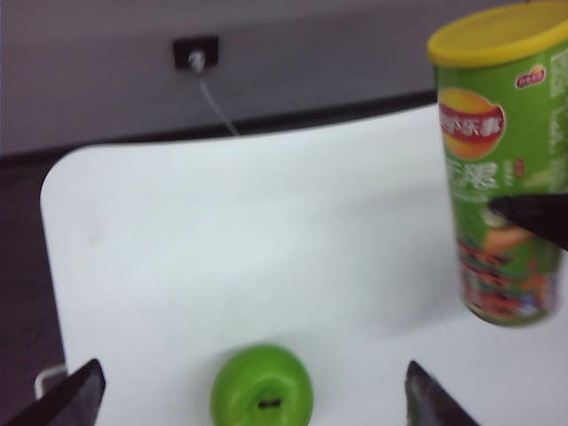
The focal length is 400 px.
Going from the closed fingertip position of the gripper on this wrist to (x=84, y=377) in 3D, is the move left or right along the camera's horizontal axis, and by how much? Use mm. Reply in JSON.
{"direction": "left", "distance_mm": 34}

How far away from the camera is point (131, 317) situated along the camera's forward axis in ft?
1.151

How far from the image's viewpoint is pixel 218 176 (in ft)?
1.317

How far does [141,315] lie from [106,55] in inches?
21.96

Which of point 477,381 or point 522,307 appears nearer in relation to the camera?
point 522,307

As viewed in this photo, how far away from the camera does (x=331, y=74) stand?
975 mm

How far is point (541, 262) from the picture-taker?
0.255 m

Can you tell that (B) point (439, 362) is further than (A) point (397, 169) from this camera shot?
No

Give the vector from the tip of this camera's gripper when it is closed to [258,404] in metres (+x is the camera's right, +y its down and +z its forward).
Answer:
(-0.014, 0.098, 0.194)

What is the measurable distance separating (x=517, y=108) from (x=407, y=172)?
0.783ft

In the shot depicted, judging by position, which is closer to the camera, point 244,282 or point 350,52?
point 244,282

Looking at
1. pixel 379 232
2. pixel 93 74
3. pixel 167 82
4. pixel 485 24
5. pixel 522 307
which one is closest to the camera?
pixel 485 24

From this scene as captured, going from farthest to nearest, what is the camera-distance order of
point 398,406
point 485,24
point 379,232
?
point 379,232
point 398,406
point 485,24

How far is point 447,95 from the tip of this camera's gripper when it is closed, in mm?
185

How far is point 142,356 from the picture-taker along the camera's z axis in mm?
344

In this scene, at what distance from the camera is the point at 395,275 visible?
0.406 m

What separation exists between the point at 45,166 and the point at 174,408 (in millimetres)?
890

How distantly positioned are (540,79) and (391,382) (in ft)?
0.942

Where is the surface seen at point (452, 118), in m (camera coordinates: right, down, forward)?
(0.088, -0.053, 0.223)

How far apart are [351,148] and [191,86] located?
55.6cm

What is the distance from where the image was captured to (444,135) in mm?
238

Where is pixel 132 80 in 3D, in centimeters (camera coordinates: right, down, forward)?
(-31.4, -26.5, 80.1)

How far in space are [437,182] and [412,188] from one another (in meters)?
0.031

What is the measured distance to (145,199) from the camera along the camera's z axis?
382 mm

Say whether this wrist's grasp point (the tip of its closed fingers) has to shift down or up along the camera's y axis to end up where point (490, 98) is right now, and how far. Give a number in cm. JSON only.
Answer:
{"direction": "up", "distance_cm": 9.6}

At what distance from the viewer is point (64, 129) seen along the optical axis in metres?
0.895

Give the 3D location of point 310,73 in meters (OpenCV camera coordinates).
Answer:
(0.044, -0.330, 0.945)
